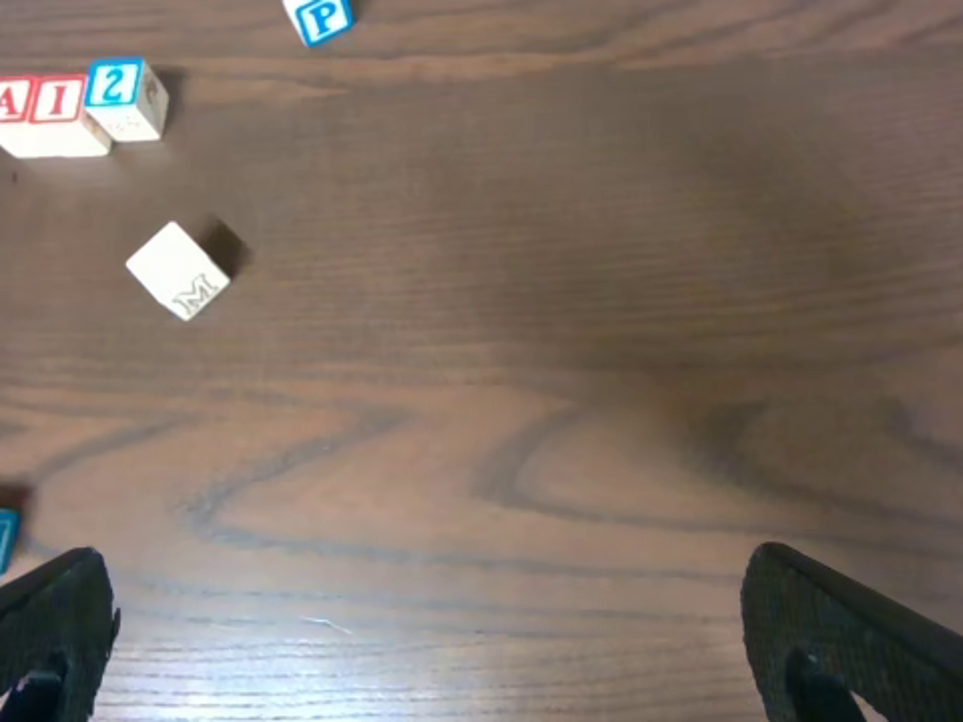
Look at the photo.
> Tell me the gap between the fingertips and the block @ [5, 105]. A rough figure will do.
37 centimetres
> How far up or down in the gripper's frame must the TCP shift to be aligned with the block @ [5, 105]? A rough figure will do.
5 centimetres up
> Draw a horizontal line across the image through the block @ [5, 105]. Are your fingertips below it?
yes
